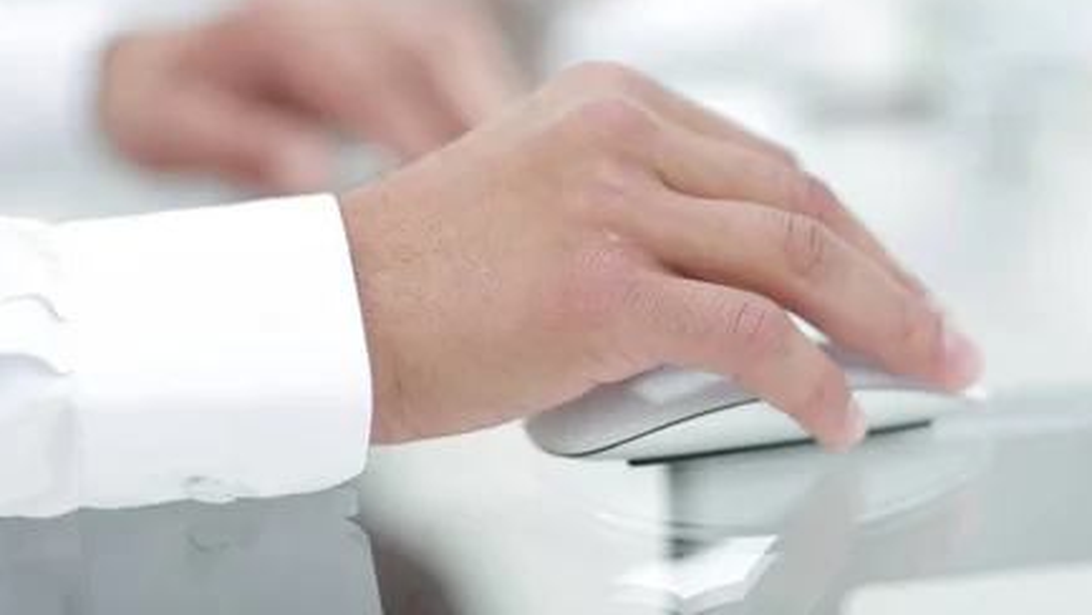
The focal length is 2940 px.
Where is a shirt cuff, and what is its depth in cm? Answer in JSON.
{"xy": [218, 354], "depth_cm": 70.1}
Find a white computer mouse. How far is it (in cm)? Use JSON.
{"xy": [717, 414], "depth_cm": 71.8}
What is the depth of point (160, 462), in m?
0.699
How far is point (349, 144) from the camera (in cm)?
107.2
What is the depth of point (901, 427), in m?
0.751
